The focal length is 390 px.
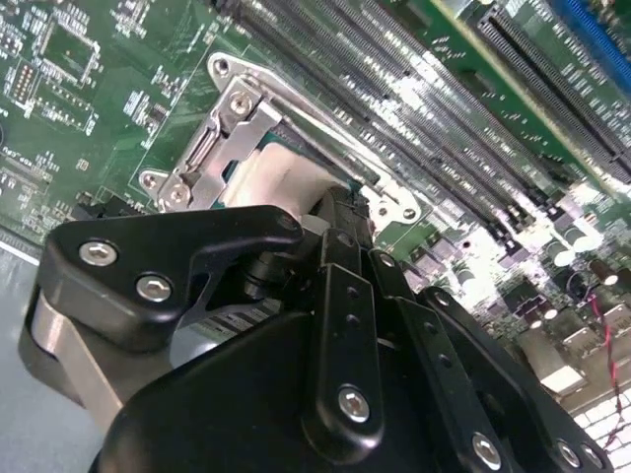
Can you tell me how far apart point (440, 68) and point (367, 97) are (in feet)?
0.09

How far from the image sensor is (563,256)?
16.9cm

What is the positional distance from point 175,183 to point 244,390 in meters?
0.11

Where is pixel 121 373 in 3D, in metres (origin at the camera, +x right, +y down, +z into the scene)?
(-0.032, 0.023, 0.064)

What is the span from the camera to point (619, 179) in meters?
0.15

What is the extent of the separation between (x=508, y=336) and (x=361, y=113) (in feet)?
0.47

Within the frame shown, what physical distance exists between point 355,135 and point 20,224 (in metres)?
0.15

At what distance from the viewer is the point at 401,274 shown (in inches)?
4.77

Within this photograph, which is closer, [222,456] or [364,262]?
[222,456]

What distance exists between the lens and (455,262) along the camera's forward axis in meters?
0.18

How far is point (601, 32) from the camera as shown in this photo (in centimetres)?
13.1

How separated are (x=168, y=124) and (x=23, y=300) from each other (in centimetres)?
9.7

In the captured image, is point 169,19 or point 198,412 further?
point 169,19

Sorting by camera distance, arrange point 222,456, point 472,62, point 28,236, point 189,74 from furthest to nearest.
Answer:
1. point 28,236
2. point 189,74
3. point 472,62
4. point 222,456

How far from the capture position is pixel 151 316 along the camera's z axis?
0.07 meters

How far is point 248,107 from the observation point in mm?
139

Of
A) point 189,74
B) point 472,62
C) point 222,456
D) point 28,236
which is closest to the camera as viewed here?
point 222,456

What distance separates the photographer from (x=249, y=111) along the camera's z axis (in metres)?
0.14

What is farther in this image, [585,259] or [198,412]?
[585,259]

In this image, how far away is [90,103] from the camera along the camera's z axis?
0.481 ft

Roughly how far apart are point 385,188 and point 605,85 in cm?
8.7

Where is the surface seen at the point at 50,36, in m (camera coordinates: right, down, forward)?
(-0.092, -0.069, 0.135)

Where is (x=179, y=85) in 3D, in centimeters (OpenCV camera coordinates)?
(-4.9, -5.5, 14.3)
